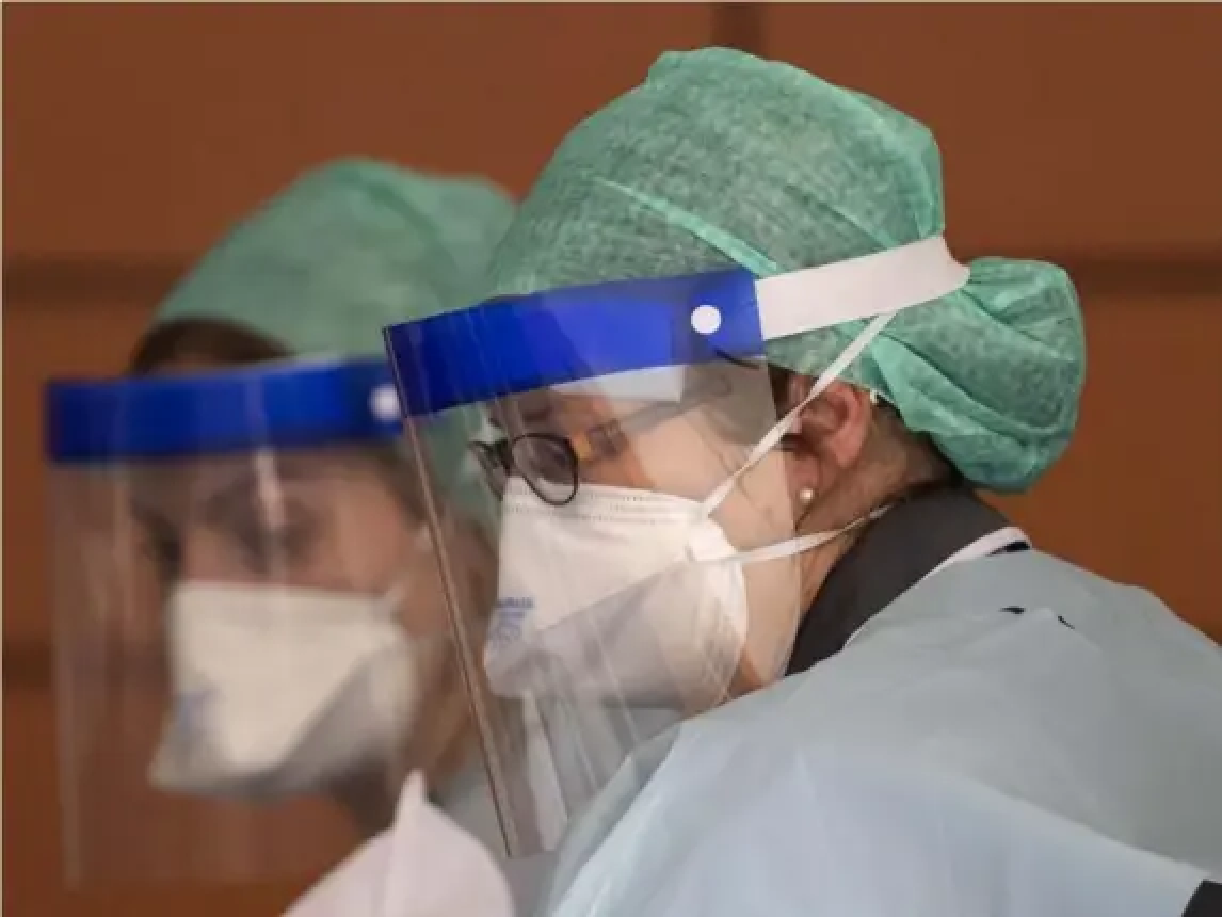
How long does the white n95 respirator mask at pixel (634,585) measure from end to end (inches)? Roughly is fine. 9 inches.
